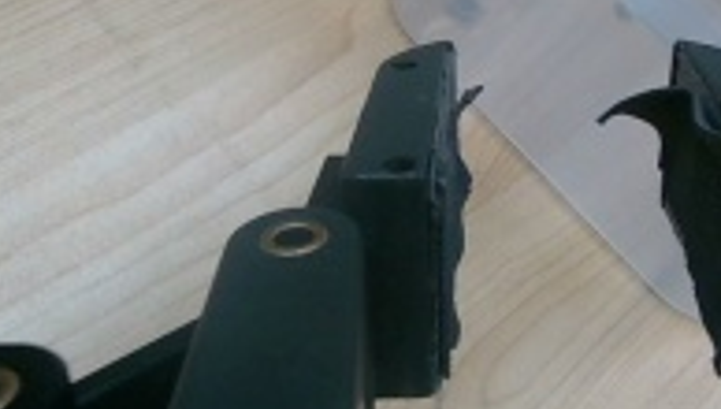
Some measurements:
- pixel (143, 329) camera depth: 233 mm.
- pixel (169, 131) to pixel (626, 288) dist: 151 mm.
- which nearer pixel (403, 113) vs pixel (169, 131): Pixel (403, 113).
- distance camera to pixel (440, 299): 86 mm.
- distance camera to pixel (626, 288): 253 mm.
- Euclidean pixel (622, 303)–pixel (403, 113): 180 mm.
- pixel (622, 303) depth from viewpoint: 251 mm.
